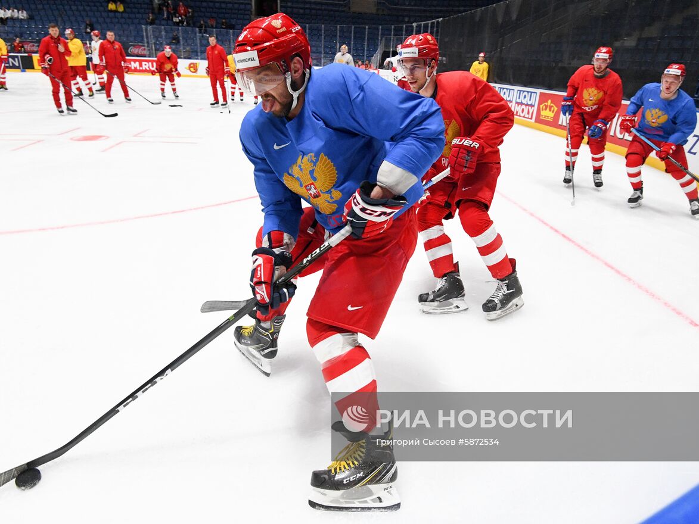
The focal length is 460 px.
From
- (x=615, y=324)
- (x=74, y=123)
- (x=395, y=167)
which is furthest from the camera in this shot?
(x=74, y=123)

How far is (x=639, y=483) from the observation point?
1549 millimetres

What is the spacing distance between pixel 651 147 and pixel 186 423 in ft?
16.0

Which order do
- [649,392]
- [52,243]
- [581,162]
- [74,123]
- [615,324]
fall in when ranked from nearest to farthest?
1. [649,392]
2. [615,324]
3. [52,243]
4. [581,162]
5. [74,123]

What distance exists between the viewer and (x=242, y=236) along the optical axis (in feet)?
11.6

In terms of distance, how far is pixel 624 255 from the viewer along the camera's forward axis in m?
3.40

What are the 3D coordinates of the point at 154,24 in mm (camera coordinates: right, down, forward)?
(-8870, -10793, 20373)

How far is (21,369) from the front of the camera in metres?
1.95

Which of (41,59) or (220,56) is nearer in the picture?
(41,59)

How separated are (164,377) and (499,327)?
5.58ft

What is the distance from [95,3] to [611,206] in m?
25.1

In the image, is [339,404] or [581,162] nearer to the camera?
[339,404]

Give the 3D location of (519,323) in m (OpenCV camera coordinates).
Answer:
(0.91, 0.33, 2.49)

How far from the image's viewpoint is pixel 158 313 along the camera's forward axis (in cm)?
245

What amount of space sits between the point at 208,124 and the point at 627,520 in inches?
343

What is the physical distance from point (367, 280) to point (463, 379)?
33.1 inches

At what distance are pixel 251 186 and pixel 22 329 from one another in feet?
9.59

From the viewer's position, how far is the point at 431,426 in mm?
1778

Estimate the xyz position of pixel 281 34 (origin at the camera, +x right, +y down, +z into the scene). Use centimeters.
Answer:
(-21, -68, 136)

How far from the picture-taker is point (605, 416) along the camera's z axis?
1.86 meters

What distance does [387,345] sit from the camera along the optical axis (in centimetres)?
227

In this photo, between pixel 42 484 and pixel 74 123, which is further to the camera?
pixel 74 123

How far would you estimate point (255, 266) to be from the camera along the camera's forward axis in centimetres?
153
